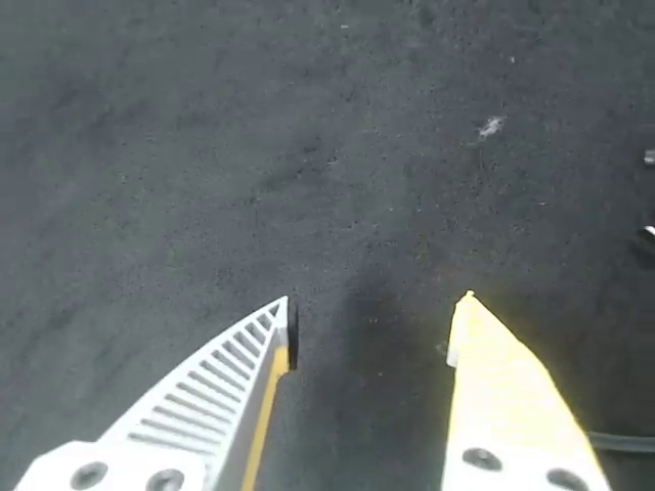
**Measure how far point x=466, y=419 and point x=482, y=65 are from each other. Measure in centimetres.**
Around 11.8 centimetres, point to point.

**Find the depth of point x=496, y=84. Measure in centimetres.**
15.4 centimetres or so.

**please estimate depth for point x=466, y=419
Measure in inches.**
The camera is 3.3 inches from point x=466, y=419.

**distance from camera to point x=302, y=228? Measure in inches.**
It's roughly 6.2 inches from the lens.

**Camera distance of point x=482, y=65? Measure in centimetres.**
Point x=482, y=65 sits about 15.5 centimetres away.

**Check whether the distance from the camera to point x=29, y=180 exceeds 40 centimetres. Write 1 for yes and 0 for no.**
0

